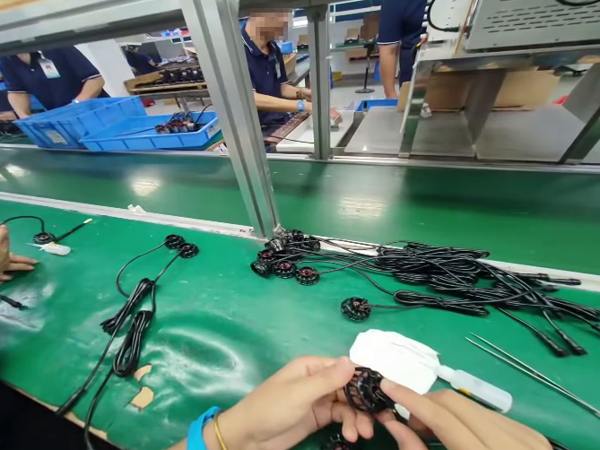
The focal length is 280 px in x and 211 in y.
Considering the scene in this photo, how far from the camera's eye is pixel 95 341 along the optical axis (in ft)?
1.325

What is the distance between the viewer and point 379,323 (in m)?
0.410

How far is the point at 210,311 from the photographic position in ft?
1.431

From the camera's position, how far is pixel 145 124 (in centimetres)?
132.6

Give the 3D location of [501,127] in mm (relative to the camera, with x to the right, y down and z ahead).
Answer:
(677, -442, 998)

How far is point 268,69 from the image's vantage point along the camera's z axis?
1189mm

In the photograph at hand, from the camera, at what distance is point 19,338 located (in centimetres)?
41.6

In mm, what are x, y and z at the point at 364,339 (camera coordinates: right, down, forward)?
(79, 189, 376)

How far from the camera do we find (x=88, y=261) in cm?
55.0

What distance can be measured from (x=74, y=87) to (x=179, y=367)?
1.875m

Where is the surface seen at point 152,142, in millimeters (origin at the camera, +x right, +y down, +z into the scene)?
(-577, -428, 1029)

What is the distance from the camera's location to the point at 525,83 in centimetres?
106.8

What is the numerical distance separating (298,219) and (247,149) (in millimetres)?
302

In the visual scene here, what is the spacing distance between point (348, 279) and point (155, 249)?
1.266ft

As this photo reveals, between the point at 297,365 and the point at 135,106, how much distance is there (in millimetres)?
1623

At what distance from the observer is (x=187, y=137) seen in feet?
3.312
